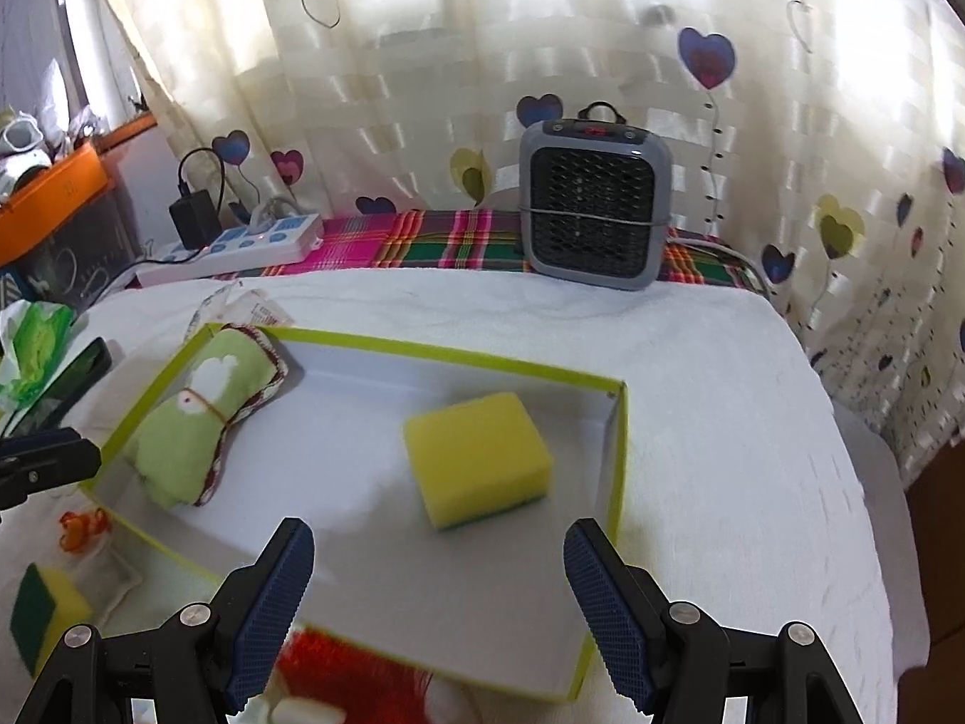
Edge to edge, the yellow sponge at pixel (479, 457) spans 5.7 cm.
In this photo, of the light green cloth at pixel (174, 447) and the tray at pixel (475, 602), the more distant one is the light green cloth.
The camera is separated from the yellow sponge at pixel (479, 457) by 18.6 cm.
